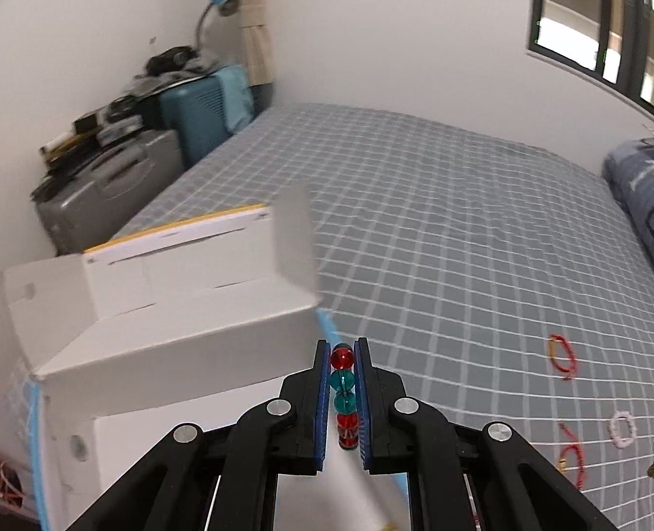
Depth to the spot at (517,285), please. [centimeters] 48.1 cm
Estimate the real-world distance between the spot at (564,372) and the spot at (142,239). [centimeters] 69.5 cm
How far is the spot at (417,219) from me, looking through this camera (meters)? 0.625 m
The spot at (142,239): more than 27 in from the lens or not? no
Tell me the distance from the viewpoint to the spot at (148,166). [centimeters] 69.9 cm
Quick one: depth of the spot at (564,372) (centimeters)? 33.3 cm
